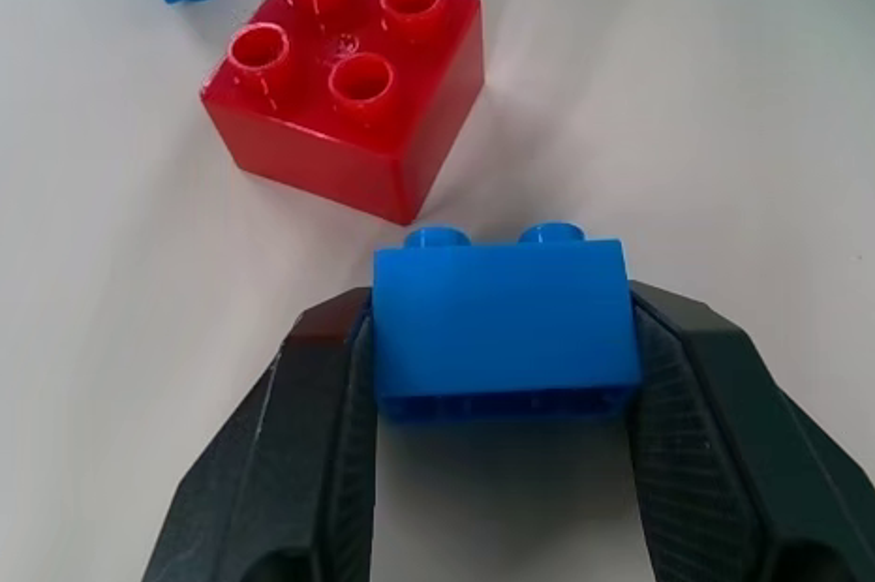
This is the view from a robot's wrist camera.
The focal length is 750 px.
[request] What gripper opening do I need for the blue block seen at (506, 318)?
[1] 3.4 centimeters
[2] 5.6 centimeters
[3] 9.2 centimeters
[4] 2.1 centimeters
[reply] 4
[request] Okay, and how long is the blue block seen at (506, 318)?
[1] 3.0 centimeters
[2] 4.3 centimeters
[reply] 1
